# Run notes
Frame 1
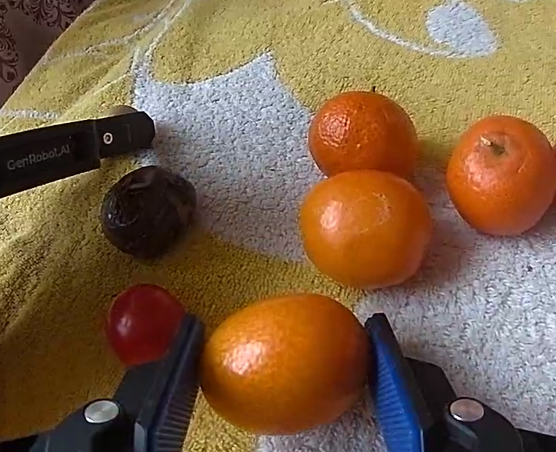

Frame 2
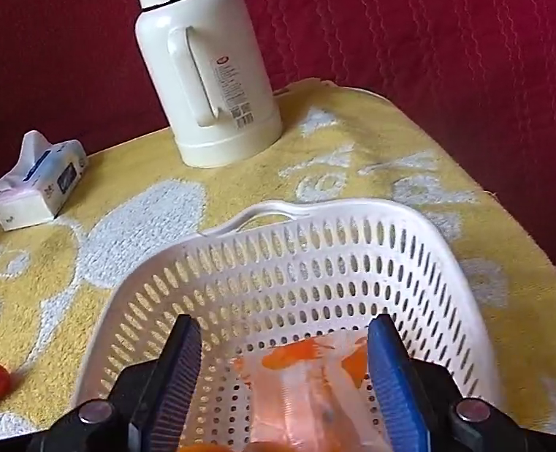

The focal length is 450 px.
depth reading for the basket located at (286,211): 9.4 in
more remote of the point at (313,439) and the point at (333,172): the point at (333,172)
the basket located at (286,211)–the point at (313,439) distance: 4.7 in
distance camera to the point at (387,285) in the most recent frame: 9.1 in
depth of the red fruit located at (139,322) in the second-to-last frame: 5.3 in
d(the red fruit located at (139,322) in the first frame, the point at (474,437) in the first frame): 4.0 in
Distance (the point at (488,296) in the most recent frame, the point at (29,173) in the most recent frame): 20.2 in
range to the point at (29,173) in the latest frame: 19.6 in
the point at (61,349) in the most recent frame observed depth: 11.9 in
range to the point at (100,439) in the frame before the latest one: 2.7 in
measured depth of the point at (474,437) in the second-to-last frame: 2.7 in
